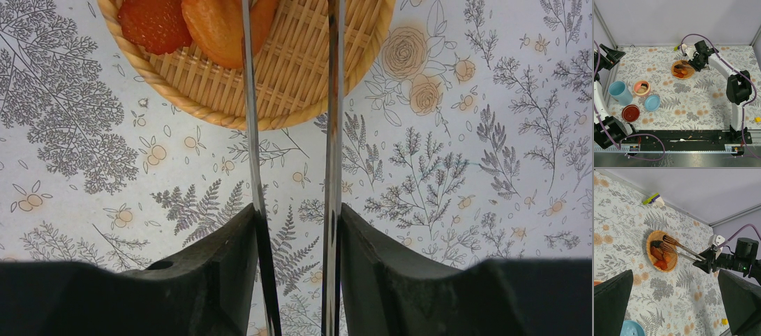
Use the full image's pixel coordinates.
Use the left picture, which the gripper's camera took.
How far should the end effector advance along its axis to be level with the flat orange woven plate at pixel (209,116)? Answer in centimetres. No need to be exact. 7
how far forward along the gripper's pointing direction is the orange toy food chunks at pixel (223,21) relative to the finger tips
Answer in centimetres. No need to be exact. 9
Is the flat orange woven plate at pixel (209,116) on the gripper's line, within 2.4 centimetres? no
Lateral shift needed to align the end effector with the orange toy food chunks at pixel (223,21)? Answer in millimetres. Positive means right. -41
